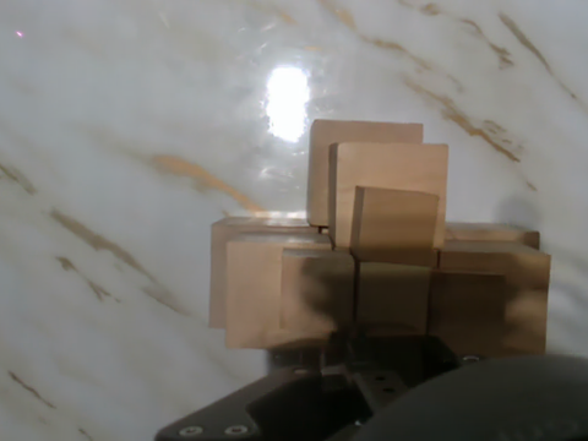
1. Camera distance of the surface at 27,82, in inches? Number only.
13.9
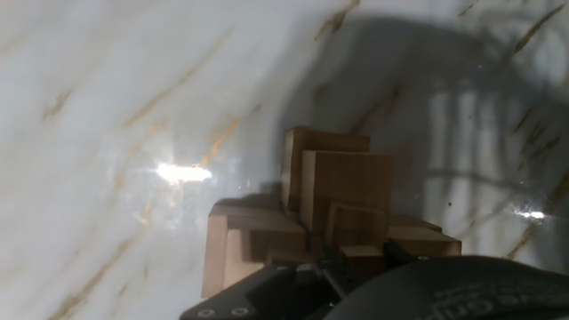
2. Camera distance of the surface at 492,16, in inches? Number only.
14.6
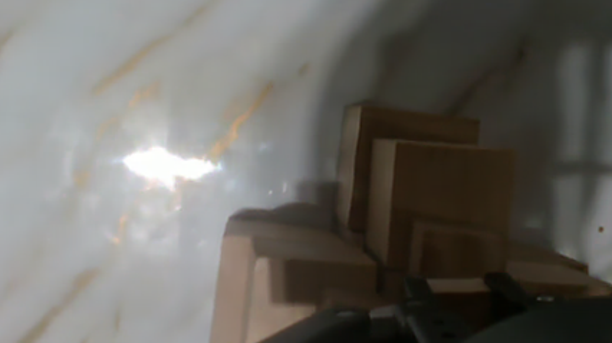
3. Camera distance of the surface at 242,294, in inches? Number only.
11.3
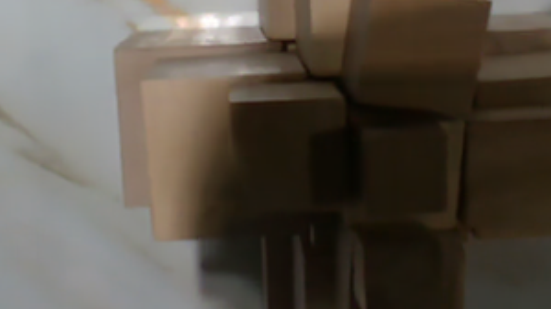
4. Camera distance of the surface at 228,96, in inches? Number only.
9.4
